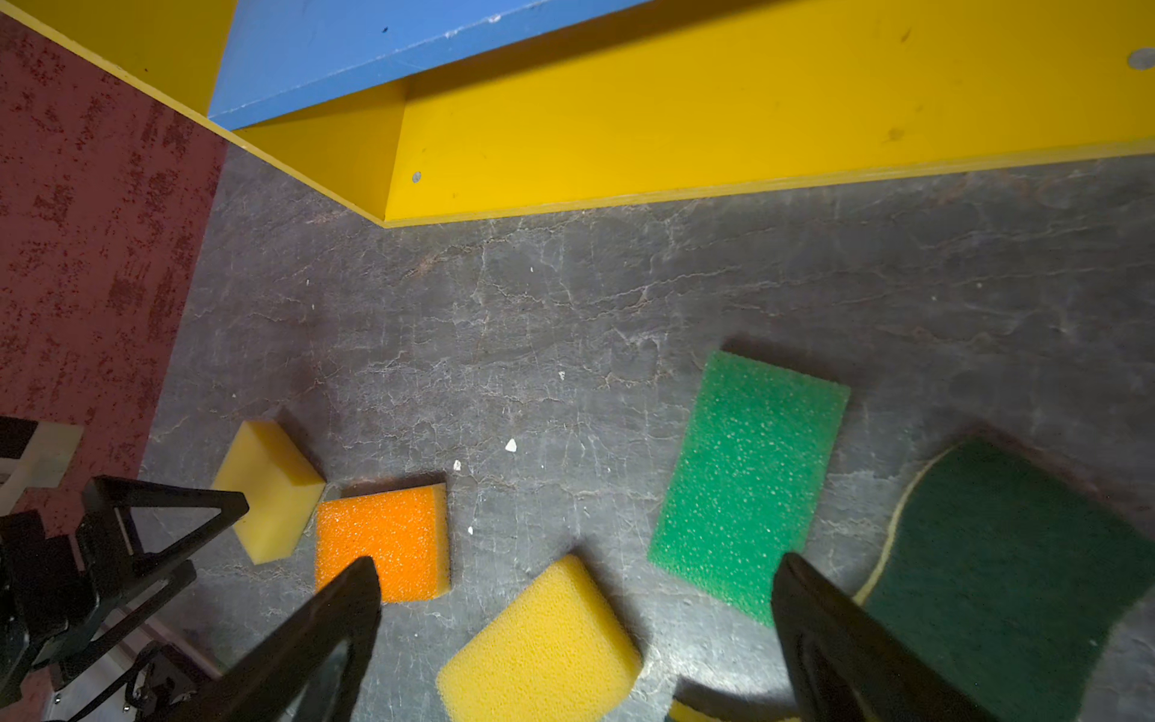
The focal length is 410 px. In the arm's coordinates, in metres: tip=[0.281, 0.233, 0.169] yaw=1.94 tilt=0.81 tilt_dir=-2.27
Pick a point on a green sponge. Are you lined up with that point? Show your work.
Green sponge: at (749, 482)
Spot straight below the gripper: (682, 509)
Offset right in the image ≈ 0.033 m
Offset up in the image ≈ 0.014 m
Image right, in the arm's axes = (cos(yaw), sin(yaw)) = (cos(1.94), sin(1.94)) = (-0.361, 0.933)
Image up, in the arm's axes = (-sin(yaw), cos(yaw)) = (-0.933, -0.361)
Move = offset right · image right + offset up · image up = 0.033 · (-0.361, 0.933) + 0.014 · (-0.933, -0.361) = (-0.025, 0.026) m
New position = tip + move = (0.281, 0.233) + (-0.025, 0.026) = (0.256, 0.259) m
Length of the move = √((-0.025)² + 0.026²) = 0.036 m
Lined up (within 0.02 m)? 0.036 ≥ 0.02, so no
